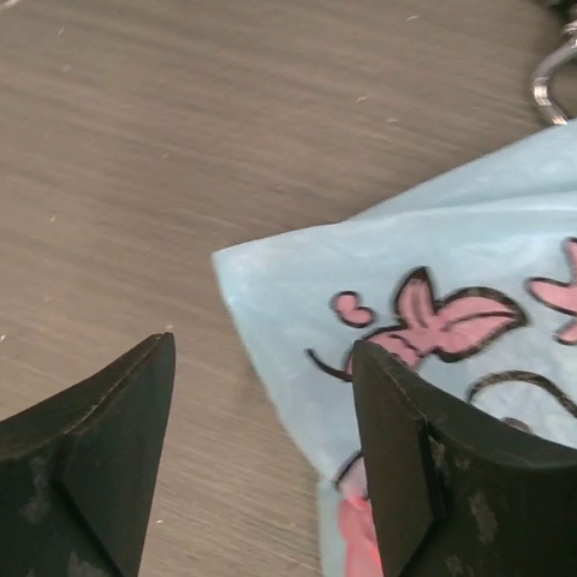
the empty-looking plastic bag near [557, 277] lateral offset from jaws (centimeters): right: 14.2
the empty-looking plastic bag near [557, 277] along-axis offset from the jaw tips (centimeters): 8.2
